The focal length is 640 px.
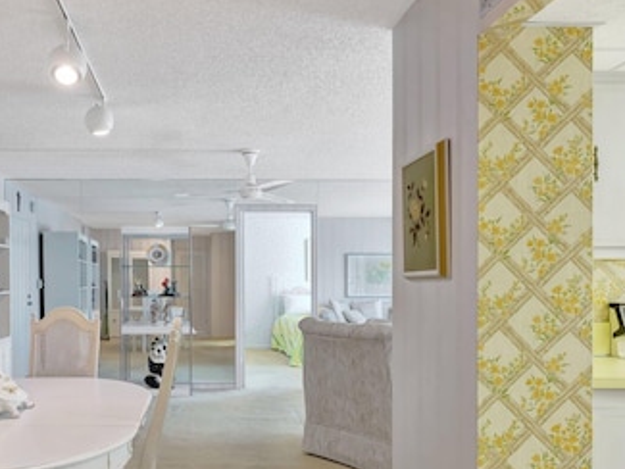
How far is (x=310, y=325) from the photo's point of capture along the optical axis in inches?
183

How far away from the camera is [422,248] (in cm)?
260

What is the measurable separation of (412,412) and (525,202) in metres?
0.99

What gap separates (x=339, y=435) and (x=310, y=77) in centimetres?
230

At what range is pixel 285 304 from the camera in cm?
912

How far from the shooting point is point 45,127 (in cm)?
463

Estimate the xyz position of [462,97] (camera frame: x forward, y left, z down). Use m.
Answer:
(2.32, -0.48, -0.45)

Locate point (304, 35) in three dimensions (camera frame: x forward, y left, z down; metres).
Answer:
(3.16, 0.06, -0.93)

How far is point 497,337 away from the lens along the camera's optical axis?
2140 millimetres

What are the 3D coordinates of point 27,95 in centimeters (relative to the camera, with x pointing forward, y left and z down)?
(381, 176, -87)

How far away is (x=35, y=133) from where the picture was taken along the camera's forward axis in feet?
15.7

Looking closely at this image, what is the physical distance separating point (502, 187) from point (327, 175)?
16.5 feet

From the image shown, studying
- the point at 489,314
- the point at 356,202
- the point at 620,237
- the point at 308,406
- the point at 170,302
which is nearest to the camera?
the point at 489,314

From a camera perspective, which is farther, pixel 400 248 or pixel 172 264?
pixel 172 264

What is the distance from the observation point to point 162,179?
6.92 metres

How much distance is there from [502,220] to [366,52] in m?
1.58

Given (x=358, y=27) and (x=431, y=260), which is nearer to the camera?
(x=431, y=260)

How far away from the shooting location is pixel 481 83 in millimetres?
2205

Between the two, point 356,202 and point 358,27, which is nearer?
point 358,27

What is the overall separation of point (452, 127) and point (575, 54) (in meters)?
0.41

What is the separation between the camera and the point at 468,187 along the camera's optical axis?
7.40 feet

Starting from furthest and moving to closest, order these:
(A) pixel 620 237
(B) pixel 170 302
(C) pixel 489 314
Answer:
(B) pixel 170 302
(A) pixel 620 237
(C) pixel 489 314

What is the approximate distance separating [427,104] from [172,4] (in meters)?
1.13
